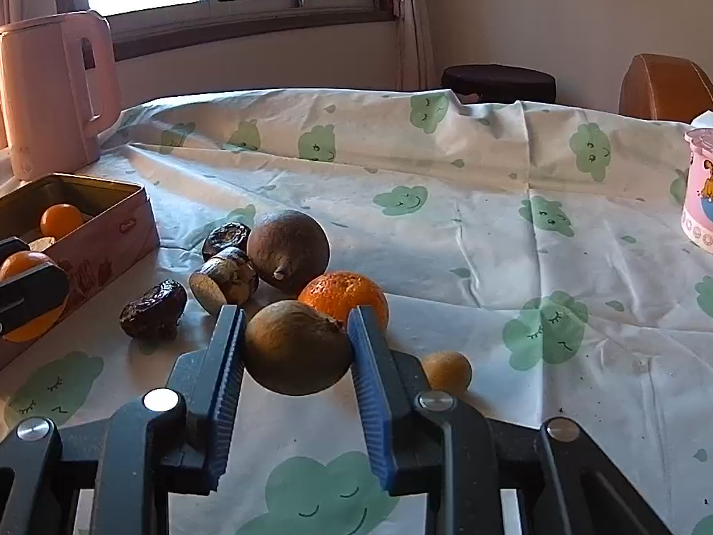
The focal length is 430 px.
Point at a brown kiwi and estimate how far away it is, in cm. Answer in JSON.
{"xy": [297, 351], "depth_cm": 10.1}
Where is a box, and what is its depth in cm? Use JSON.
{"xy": [114, 236], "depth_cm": 28.5}
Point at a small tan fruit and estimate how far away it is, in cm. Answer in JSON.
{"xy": [446, 370], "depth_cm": 16.5}
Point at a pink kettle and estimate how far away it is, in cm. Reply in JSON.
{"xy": [60, 94], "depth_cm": 49.0}
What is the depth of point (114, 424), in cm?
6.9
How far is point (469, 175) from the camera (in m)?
0.383
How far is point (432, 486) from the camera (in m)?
0.064
